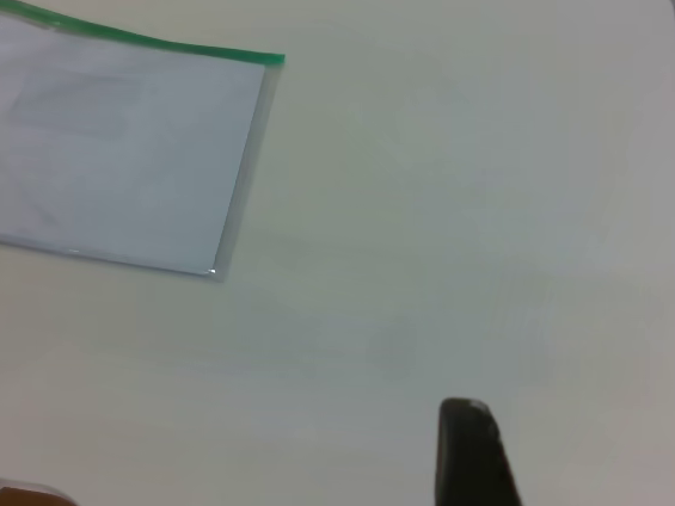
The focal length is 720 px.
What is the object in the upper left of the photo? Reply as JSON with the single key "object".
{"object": "clear plastic pouch"}
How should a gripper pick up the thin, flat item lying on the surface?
Pinch it gently by an edge and lift slowly, so that it doesn't crease or slip.
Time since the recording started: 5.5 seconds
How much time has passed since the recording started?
5.5 seconds have passed since the recording started.
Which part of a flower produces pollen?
The anther
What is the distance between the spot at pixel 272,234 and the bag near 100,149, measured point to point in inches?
Just about 6 inches.
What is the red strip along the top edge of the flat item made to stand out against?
The strip along the top edge is green, not red.
